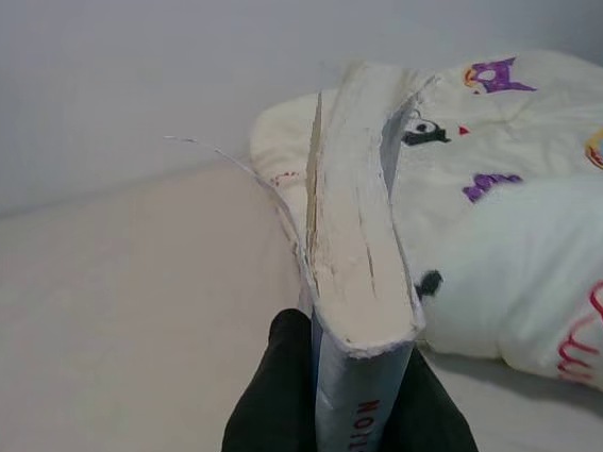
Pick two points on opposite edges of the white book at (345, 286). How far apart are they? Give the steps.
Physical size ≈ 1.5 cm
Opposite edges: (310, 288), (410, 285)
Apparent size = √((410 - 310)² + (288 - 285)²) = 100 px
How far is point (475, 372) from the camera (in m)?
0.346
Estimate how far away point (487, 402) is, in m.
0.324
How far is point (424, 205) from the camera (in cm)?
47.4
